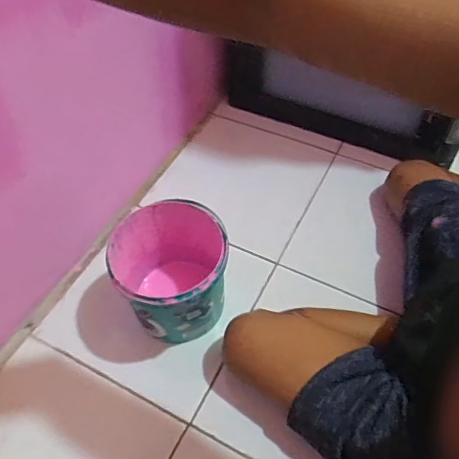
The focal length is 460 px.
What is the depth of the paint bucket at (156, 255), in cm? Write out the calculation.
Opposite edges: (169, 199), (169, 344)
Physical size ≈ 21.6 cm
Size in the image = 344 − 199 = 145 px
Distance from the camera = focal length × physical size / size in the image = 460 × 21.6 / 145 = 68.5 cm
